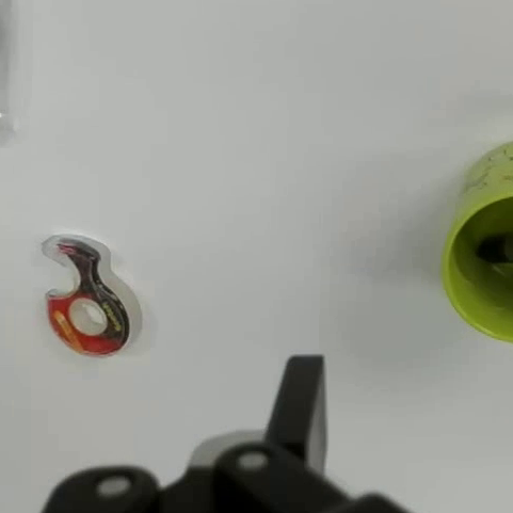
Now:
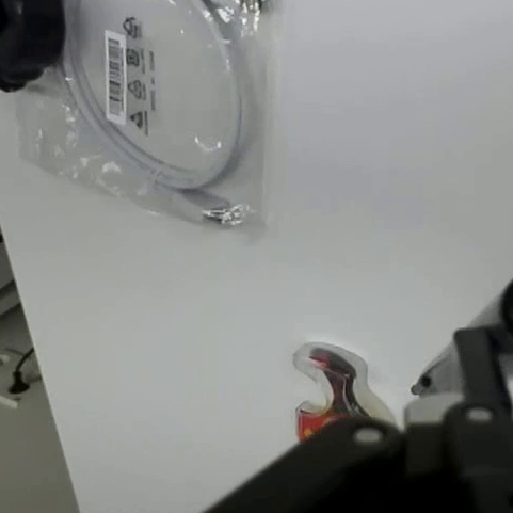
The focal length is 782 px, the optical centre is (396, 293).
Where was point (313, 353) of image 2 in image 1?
[60, 242]
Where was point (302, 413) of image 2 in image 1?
[51, 297]
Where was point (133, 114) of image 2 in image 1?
out of view
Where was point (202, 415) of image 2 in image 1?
out of view
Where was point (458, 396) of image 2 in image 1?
on the gripper
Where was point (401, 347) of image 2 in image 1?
[137, 233]
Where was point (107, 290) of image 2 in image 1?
out of view
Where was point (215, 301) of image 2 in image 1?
out of view
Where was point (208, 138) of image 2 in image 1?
out of view
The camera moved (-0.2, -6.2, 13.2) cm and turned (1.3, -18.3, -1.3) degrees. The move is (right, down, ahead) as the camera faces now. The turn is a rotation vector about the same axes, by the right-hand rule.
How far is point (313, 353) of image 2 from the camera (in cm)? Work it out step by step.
Same point in image 1: (60, 242)
Lens distortion: small
Without the rotation = (60, 242) rotated by (-1.3, 18.3, 1.3) degrees = (329, 259)
Disparity in y = 259 − 353 = -94 px
Pixels from centre = 259 − 293 = -34 px
Depth = (focal length × move down − pixels from centre × move ahead) / disparity = (782 × (-6.2) − (-34) × 13.2) / (-94) = (-4848.4 − (-448.8)) / (-94) = -4399.6 / (-94) = 46.8 cm
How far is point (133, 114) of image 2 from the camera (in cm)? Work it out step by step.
Same point in image 1: out of view, so can't triangulate
Estimated depth ≈ 45.7 cm
